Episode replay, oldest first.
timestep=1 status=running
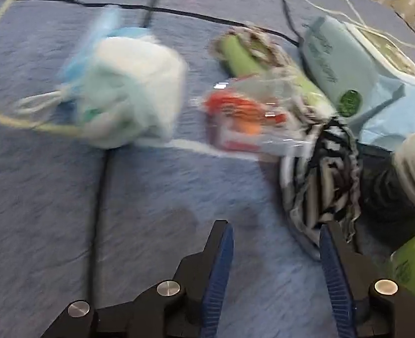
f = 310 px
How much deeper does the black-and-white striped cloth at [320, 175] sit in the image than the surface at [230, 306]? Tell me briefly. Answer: It's 2.7 cm deeper.
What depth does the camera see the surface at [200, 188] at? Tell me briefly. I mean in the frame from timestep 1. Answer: Maybe 18.2 cm.
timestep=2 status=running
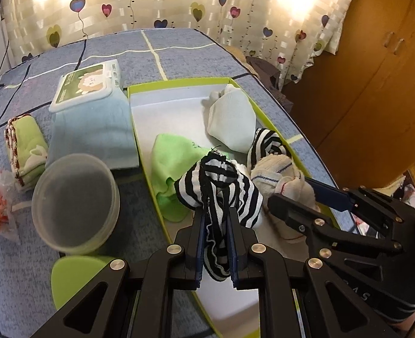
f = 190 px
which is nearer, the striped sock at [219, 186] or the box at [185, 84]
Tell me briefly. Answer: The striped sock.
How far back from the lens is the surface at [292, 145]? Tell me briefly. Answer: Roughly 24.4 cm from the viewpoint.
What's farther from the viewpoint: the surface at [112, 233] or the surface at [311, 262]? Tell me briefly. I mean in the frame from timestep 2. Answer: The surface at [112, 233] lies farther out.
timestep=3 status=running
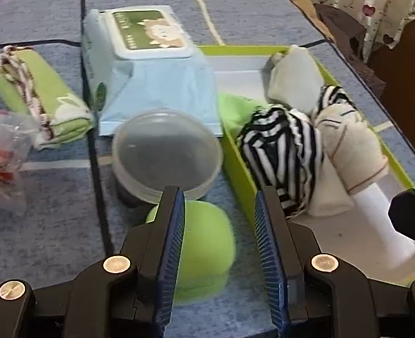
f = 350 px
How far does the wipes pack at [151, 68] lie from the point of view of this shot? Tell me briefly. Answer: Depth: 24.9 cm.
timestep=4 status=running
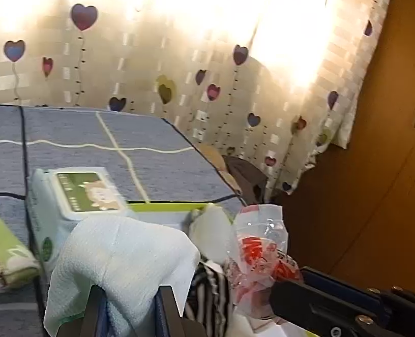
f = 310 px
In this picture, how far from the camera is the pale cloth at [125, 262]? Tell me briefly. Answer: Approximately 11.1 cm.
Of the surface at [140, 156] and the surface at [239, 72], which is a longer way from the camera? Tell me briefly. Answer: I think the surface at [239, 72].
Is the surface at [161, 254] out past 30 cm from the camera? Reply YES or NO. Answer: NO
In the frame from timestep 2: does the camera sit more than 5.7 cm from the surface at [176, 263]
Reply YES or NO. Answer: YES
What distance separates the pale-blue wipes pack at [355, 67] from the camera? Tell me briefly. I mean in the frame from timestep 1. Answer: The depth is 22.3 cm.
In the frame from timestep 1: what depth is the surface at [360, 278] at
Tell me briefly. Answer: It's about 7.7 cm away.
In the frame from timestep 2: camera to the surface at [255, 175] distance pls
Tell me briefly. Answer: Around 15.4 cm.
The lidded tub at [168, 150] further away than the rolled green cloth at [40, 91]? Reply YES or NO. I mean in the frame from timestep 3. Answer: NO
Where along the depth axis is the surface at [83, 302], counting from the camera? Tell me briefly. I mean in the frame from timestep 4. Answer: I'd estimate 10.1 cm.
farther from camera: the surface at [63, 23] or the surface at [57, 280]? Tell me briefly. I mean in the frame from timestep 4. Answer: The surface at [63, 23] is the more distant one.
